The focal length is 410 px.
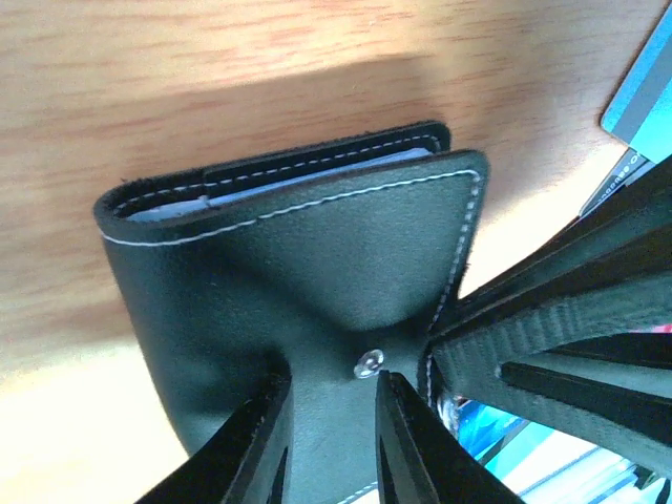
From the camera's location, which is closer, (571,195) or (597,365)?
(597,365)

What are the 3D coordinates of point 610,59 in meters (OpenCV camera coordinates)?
(0.077, -0.052, 0.112)

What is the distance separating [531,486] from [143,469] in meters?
0.263

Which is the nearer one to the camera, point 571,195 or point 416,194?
point 416,194

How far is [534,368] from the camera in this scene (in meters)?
0.094

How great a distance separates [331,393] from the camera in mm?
99

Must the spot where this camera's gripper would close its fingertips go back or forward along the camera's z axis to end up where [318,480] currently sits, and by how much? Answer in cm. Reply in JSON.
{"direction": "forward", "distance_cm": 1.9}

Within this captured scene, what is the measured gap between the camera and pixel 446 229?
0.288ft

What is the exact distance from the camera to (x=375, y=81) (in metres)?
0.086

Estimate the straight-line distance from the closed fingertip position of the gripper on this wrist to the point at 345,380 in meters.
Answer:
0.005

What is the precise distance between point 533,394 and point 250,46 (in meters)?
0.090

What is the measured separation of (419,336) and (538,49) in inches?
3.02

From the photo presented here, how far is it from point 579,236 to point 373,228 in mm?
48

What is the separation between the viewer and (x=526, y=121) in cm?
11.0

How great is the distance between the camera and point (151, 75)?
0.069 metres

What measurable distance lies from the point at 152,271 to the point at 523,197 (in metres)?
0.107

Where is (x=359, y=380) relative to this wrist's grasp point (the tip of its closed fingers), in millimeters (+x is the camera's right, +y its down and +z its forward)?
(6, -1, 6)

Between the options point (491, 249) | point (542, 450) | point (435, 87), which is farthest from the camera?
point (542, 450)

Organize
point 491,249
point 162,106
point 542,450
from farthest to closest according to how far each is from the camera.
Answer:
point 542,450 > point 491,249 > point 162,106

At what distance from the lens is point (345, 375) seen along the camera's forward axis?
0.098 metres

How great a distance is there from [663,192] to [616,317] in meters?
0.030

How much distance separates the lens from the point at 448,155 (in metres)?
0.079

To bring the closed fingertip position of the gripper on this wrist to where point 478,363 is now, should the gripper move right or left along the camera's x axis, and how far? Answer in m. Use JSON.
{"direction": "right", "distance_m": 0.032}

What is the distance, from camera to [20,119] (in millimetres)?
64

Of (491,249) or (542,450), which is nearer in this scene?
(491,249)

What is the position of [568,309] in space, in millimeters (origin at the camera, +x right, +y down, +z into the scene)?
(43, 11, 75)

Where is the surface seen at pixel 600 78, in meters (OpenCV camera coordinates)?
(0.075, -0.048, 0.114)
